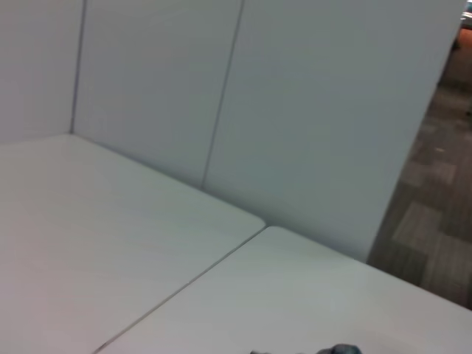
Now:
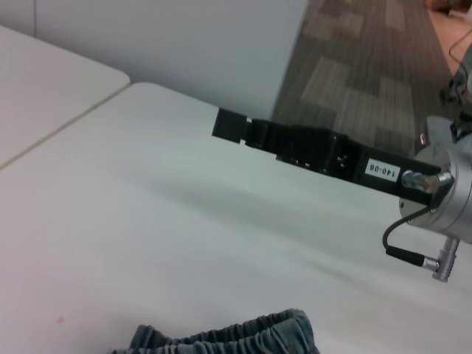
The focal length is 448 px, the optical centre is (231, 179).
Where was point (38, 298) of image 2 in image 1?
out of view
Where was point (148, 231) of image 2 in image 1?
[287, 325]
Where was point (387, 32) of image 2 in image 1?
out of view
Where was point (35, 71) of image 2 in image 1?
[206, 212]
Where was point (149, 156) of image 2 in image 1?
[283, 276]
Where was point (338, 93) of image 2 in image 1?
[430, 237]
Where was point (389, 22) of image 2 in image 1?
out of view
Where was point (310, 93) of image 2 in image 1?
[401, 235]
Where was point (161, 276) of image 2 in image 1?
out of view
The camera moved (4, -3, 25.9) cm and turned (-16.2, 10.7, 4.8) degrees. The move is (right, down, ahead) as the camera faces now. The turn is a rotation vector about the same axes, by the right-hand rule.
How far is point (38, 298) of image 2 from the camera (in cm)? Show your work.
In image 1: out of view, so can't triangulate
Depth ≈ 32.7 cm
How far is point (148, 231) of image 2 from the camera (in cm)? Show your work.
In image 1: (287, 325)
Lens distortion: small
Without the rotation = (287, 325) rotated by (16.2, -10.7, -4.8) degrees = (208, 191)
Shift in x = 208 - 148 = 60 px
Pixels from centre = 208 - 231 = -23 px
Depth = (focal length × move right - pixels from centre × move ahead) / shift = (448 × 4 - (-23) × 25.9) / 60 = (1792 - (-595.7)) / 60 = 2387.7 / 60 = 39.8 cm
